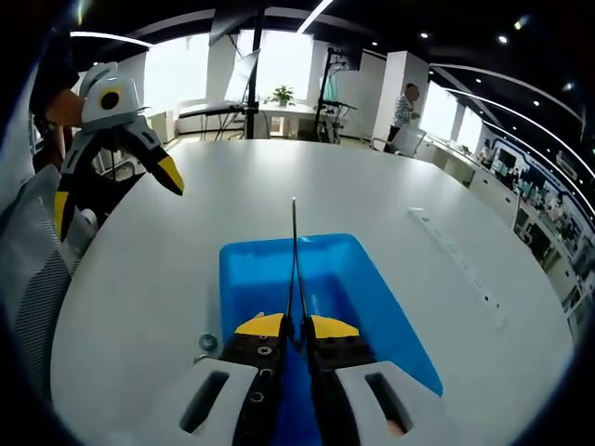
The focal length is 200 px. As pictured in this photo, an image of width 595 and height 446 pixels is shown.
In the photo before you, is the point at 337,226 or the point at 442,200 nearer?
the point at 337,226

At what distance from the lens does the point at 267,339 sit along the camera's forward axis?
0.253ft

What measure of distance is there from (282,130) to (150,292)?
372.0 cm

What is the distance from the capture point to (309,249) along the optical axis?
176 millimetres

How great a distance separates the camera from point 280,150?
54.3 cm

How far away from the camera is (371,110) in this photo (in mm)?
3688

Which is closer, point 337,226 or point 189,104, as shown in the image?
point 337,226

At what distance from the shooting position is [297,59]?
2.942 m

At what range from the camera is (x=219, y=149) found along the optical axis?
51.8cm

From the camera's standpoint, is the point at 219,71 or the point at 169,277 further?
the point at 219,71

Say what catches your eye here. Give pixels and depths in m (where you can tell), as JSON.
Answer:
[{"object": "blue container", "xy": [326, 269], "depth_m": 0.196}, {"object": "tweezers", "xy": [295, 260]}, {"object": "washer", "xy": [206, 343], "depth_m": 0.129}]

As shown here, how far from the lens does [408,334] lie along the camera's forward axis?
0.350ft

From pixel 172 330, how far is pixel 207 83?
4.634 m

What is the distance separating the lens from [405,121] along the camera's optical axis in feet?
7.356

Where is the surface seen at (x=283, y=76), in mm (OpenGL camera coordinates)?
(-313, 3066, -3137)

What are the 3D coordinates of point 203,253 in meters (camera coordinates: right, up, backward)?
(-0.110, -0.030, -0.207)

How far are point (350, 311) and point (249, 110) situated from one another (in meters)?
0.807

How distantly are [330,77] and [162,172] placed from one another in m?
1.855
